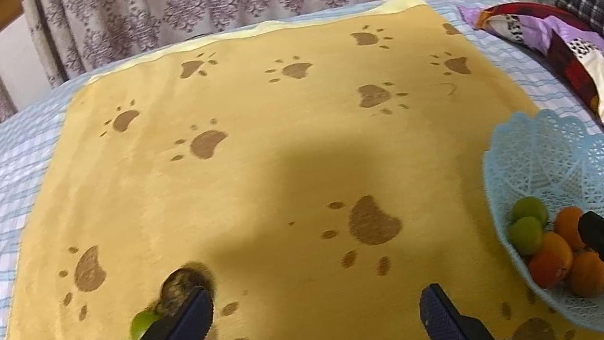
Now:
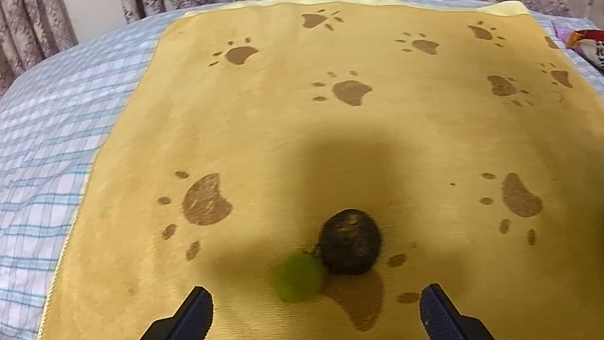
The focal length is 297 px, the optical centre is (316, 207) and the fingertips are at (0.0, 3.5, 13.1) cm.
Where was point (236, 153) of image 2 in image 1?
[109, 225]
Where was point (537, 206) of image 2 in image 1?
[394, 229]
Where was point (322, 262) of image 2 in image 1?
[162, 317]
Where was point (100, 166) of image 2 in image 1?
[25, 245]
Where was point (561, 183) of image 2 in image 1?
[434, 194]
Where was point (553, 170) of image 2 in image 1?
[424, 180]
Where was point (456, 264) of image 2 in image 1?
[286, 308]
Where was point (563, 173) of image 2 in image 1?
[438, 181]
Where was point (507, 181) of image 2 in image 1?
[358, 206]
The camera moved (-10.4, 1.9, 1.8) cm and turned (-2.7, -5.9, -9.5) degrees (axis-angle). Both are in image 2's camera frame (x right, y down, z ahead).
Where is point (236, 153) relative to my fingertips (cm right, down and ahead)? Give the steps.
Match in image 1: (109, 225)
Lens distortion: too large to triangulate
Estimated depth ≈ 23.1 cm
Right of the camera ≈ -6.5 cm
Down from the camera ≈ -4.4 cm
From the fingertips = (right, down, depth) - fingertips = (-6.5, -4.4, 23.1) - (0.0, 3.5, 13.1) = (-6.5, -7.9, 10.0) cm
If I closed now, would that point be between the fingertips? no
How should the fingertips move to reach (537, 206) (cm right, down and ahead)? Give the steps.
Match in image 1: (394, 229)
Lens distortion: too large to triangulate
Estimated depth ≈ 19.9 cm
Right of the camera ≈ 18.5 cm
Down from the camera ≈ -0.1 cm
From the fingertips = (right, down, depth) - fingertips = (18.5, -0.1, 19.9) - (0.0, 3.5, 13.1) = (18.5, -3.6, 6.8) cm
If I closed now, would that point be between the fingertips? no
